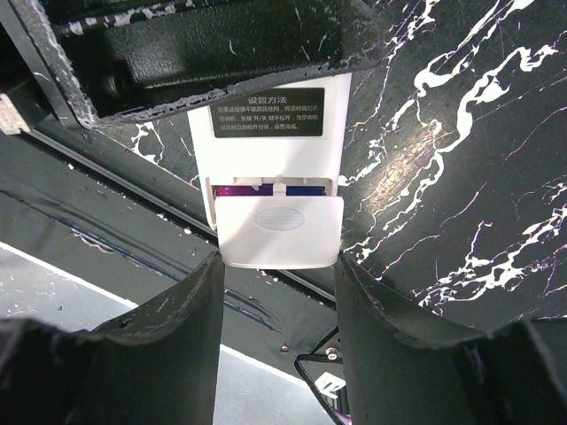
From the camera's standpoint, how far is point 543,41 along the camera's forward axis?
238 mm

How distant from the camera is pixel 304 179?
0.129 m

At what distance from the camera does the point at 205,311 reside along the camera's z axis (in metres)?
0.097

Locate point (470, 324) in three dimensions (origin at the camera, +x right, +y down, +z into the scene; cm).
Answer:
(20.2, 11.9, 37.9)

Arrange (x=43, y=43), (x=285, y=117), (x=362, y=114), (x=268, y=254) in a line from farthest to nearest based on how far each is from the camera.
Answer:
(x=362, y=114), (x=268, y=254), (x=285, y=117), (x=43, y=43)

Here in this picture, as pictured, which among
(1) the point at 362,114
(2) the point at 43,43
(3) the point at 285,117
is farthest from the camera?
(1) the point at 362,114

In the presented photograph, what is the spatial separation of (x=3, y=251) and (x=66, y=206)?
0.320 feet

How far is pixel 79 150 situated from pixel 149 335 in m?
0.290

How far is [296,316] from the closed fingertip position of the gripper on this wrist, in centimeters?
24.7

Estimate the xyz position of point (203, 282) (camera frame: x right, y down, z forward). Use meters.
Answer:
(-0.026, 0.020, 0.106)

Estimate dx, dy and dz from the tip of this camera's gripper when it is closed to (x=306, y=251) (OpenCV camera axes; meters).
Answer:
(0.010, -0.005, -0.012)

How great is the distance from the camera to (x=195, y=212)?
32.3 centimetres

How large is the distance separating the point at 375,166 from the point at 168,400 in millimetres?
253

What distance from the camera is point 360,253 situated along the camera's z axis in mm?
336

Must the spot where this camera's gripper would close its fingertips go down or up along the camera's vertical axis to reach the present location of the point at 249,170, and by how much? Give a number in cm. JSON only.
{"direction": "up", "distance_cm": 3.6}

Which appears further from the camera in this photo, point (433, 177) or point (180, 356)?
point (433, 177)

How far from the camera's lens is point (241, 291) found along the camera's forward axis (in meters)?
0.364

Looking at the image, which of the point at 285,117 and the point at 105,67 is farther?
the point at 285,117

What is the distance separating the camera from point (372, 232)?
0.322m

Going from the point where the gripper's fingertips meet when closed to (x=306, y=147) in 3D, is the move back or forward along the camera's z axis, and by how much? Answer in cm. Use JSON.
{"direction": "back", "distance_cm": 2.8}

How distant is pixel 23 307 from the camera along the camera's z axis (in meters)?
0.387

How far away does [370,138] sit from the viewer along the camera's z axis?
277 mm

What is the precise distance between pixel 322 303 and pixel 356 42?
31.2 centimetres

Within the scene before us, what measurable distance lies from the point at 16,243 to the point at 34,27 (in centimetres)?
35.0

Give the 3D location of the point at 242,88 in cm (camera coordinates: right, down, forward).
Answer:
(-1.2, -3.4, 9.3)

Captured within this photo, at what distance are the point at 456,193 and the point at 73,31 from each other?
0.297m

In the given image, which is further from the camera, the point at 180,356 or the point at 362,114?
the point at 362,114
